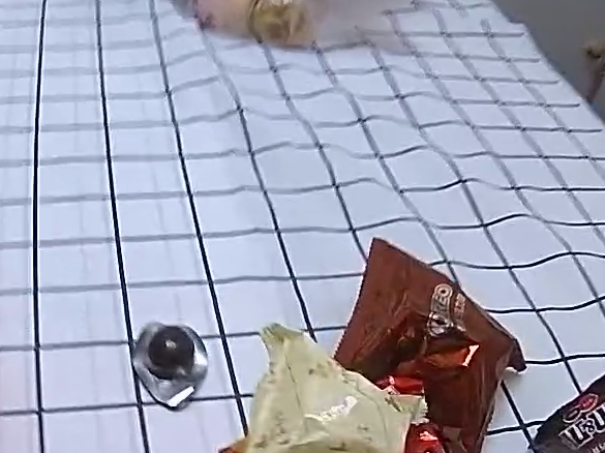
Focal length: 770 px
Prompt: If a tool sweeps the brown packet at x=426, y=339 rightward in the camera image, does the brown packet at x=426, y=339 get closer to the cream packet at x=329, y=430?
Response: No.

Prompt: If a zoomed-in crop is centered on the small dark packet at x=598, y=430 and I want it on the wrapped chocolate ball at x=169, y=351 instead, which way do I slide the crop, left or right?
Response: Left.

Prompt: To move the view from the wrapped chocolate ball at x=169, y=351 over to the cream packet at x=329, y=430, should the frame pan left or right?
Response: Right.

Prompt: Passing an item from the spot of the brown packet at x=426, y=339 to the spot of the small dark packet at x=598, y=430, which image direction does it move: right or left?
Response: Right.

